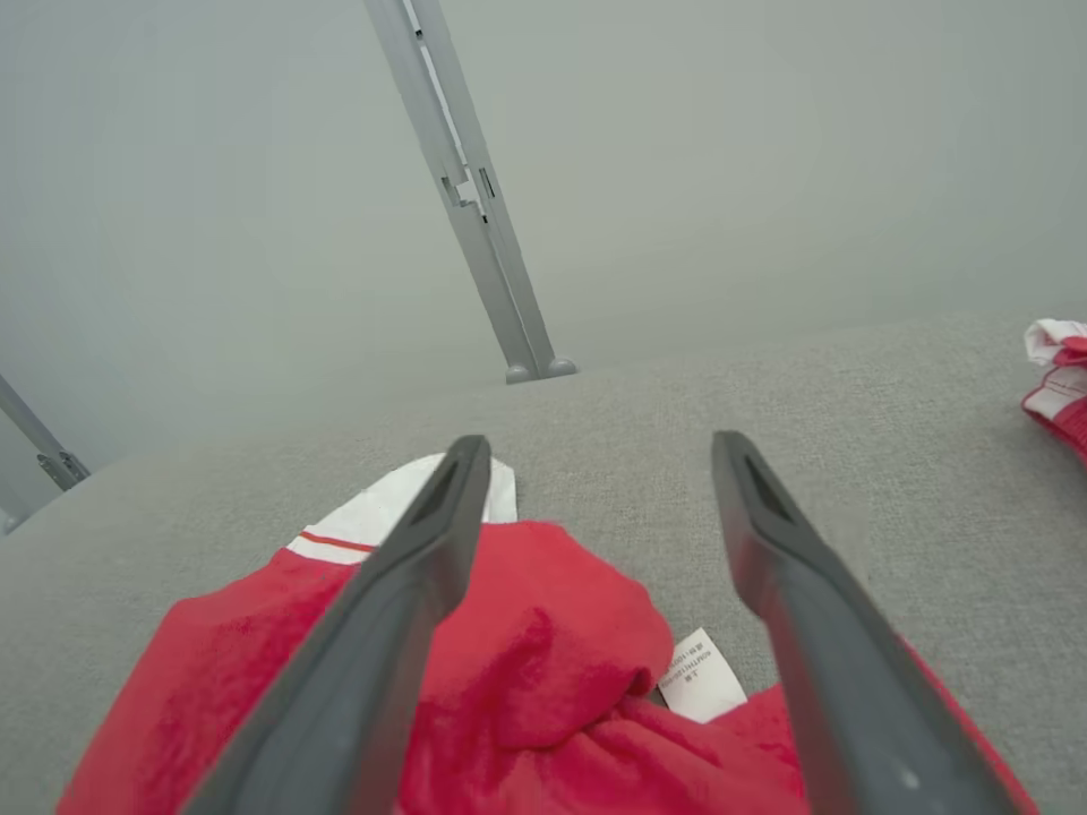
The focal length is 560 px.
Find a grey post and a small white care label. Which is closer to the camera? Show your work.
Grey post: at (495, 239), depth ~ 71.1 cm
Small white care label: at (701, 692), depth ~ 20.1 cm
Compare the depths: 20.1 < 71.1
Closer to the camera: small white care label
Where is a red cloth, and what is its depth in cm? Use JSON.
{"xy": [546, 737], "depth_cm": 17.6}
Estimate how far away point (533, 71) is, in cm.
59.9
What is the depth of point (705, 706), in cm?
19.6
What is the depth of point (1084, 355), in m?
0.214
